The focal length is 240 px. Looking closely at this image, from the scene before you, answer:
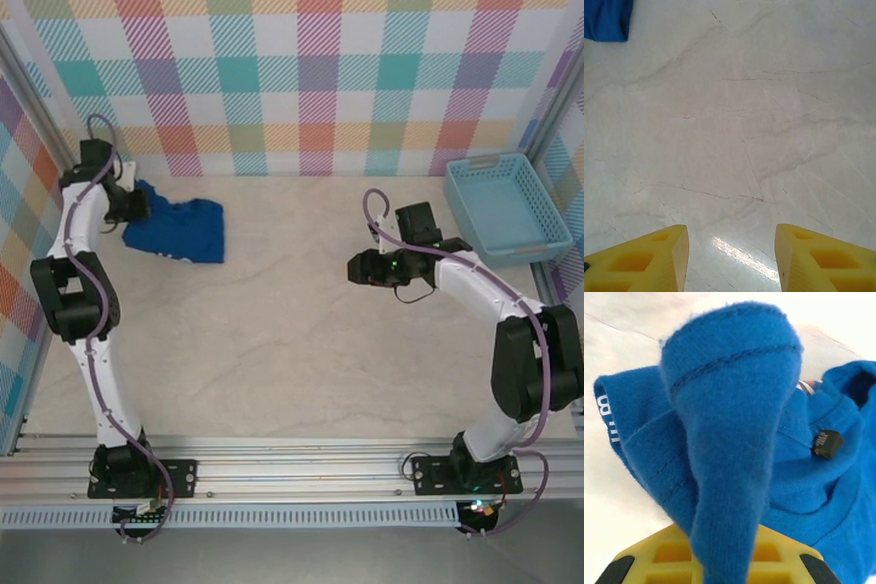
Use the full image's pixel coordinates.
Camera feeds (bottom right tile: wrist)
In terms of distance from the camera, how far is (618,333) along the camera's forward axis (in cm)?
19.2

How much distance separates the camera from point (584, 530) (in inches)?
7.01

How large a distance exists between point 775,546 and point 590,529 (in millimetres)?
169

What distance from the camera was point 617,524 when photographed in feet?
0.600

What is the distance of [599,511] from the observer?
0.181 metres

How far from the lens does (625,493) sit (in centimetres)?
18.5

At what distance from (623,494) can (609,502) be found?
1.3 cm

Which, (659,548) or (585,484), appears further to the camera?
(585,484)

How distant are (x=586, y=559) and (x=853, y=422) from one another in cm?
21.8

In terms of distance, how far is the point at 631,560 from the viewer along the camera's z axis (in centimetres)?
6.0

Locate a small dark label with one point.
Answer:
(827, 442)

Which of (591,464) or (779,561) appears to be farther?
(591,464)

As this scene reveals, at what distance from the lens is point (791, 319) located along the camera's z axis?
0.221 m

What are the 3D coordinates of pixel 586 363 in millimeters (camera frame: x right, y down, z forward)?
(-117, -61, 185)

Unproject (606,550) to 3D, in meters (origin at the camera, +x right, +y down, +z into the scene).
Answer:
(-0.097, 0.089, 0.180)

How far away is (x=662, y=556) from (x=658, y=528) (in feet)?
0.430

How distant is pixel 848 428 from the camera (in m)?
0.153

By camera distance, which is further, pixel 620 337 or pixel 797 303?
pixel 797 303
